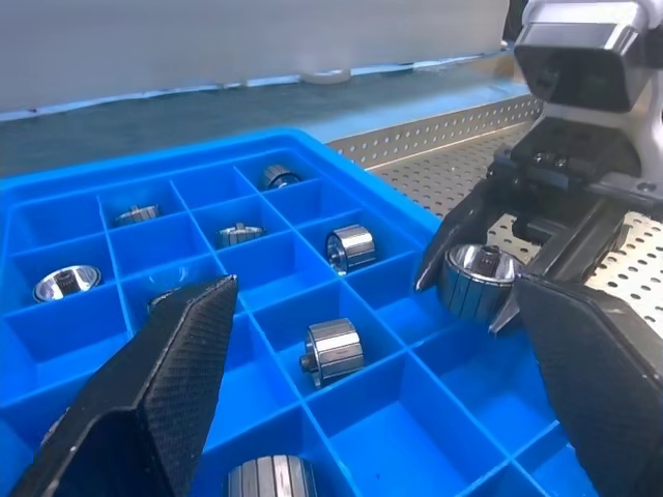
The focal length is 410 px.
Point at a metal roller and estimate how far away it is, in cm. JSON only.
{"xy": [272, 475], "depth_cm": 13.9}
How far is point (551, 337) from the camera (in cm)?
8.6
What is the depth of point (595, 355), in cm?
7.2
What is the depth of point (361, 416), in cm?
18.7
